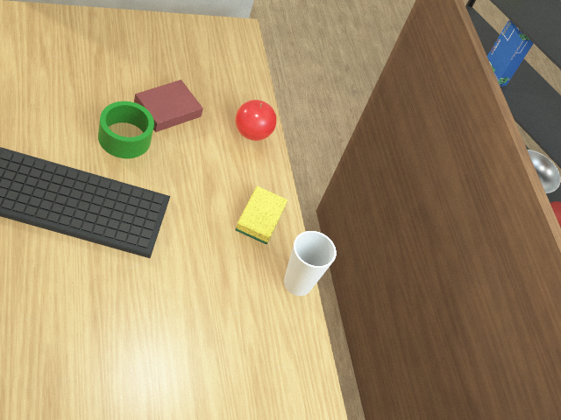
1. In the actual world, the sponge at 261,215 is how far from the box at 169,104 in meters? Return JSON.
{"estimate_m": 0.29}
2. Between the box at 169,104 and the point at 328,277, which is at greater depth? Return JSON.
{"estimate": "point at 328,277"}
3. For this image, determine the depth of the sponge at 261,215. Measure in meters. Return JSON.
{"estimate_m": 1.47}
